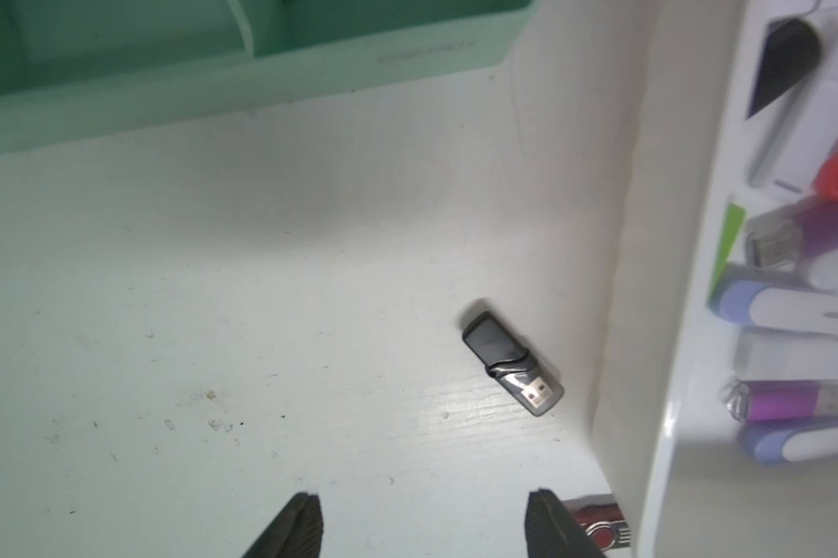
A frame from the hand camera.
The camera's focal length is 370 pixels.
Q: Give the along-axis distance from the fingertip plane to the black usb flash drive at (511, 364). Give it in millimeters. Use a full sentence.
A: The axial distance from the jaws to the black usb flash drive at (511, 364) is 72 millimeters.
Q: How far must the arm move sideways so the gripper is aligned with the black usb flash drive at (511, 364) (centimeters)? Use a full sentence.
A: Centering the tool tip on the black usb flash drive at (511, 364) calls for a sideways translation of 3.7 centimeters right.
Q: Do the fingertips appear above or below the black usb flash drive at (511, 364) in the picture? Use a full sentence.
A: In the picture, the fingertips are below the black usb flash drive at (511, 364).
